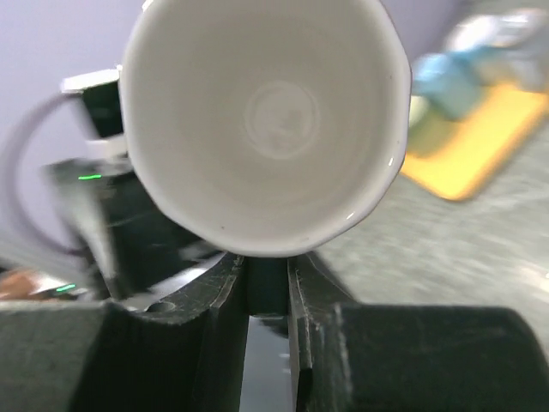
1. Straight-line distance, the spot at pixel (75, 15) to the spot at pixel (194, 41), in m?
0.681
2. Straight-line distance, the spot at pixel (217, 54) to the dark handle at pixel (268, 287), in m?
0.085
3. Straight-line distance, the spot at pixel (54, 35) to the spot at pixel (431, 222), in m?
0.753
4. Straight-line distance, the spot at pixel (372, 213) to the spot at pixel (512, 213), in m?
0.267
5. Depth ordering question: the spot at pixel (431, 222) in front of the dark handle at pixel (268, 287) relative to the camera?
no
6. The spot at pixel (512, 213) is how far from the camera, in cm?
46.0
